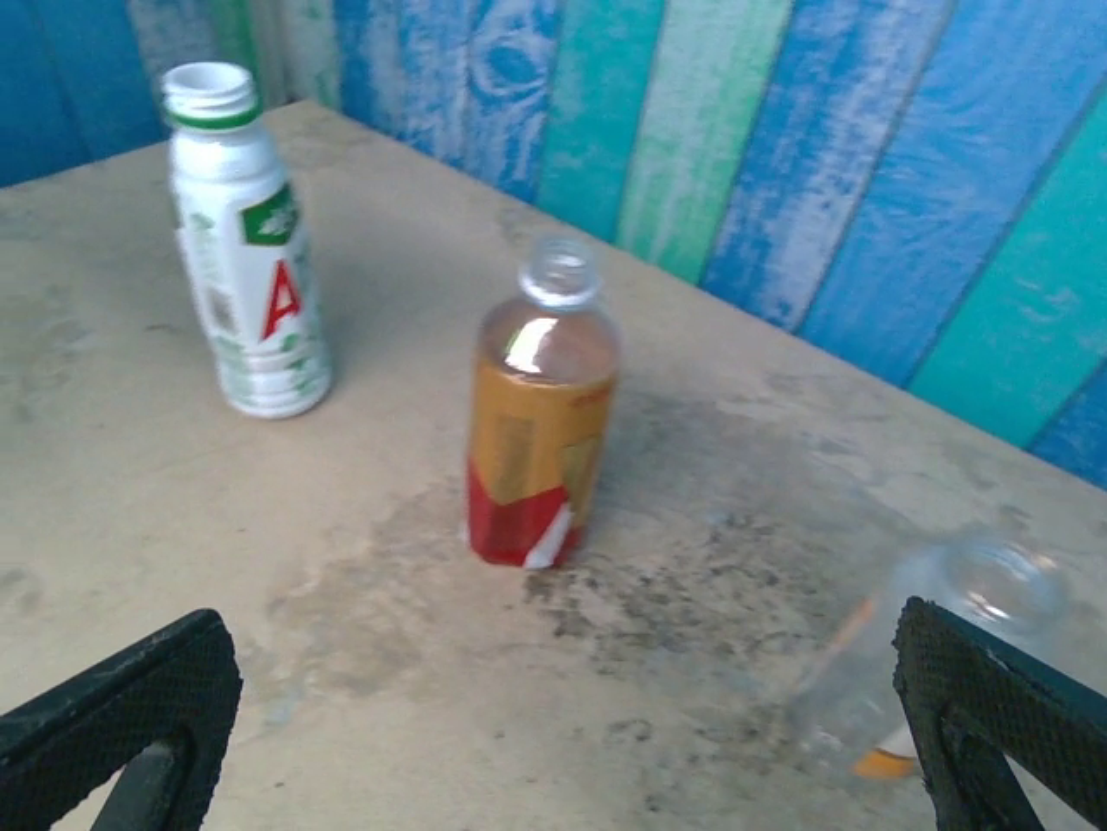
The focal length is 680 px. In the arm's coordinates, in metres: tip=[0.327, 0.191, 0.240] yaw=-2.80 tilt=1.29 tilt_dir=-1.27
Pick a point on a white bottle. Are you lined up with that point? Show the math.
White bottle: at (239, 225)
Where the gripper would land if lowered straight down: below the image
Error right in the image ≈ -0.150 m
Error up in the image ≈ 0.257 m
Image right, in the arm's axes = (cos(yaw), sin(yaw)) = (cos(-2.80), sin(-2.80)) = (-0.942, -0.335)
Image up, in the arm's axes = (-sin(yaw), cos(yaw)) = (0.335, -0.942)
Move = error right * image right + error up * image up = -0.150 * (-0.942, -0.335) + 0.257 * (0.335, -0.942) = (0.227, -0.192) m
Goal = tip + move = (0.327, 0.191) + (0.227, -0.192) = (0.554, -0.001) m
Length of the move = sqrt(0.227^2 + (-0.192)^2) = 0.297 m
Lined up (within 0.02 m)? 0.297 >= 0.02, so no
